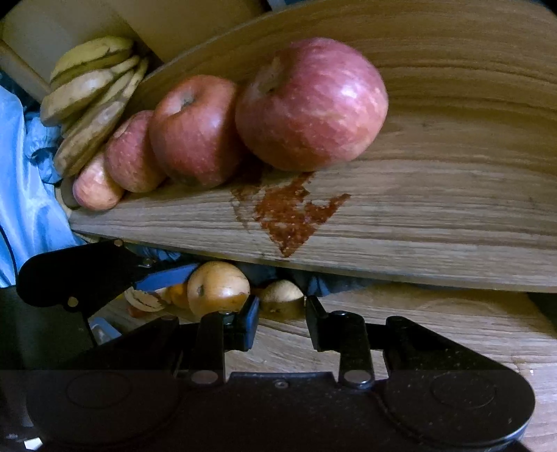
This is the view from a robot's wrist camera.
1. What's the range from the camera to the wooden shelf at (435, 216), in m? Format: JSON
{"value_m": 0.093}
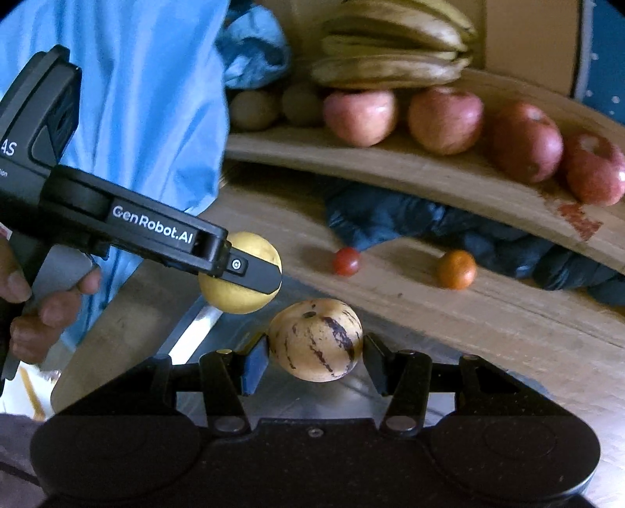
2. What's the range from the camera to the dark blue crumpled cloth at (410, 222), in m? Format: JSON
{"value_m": 0.236}
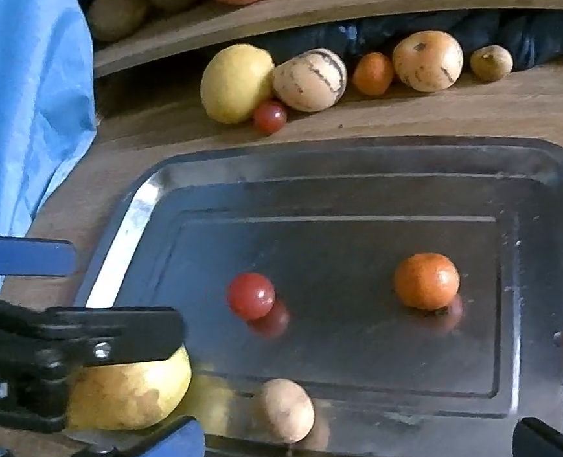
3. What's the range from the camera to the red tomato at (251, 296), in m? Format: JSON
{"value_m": 0.245}
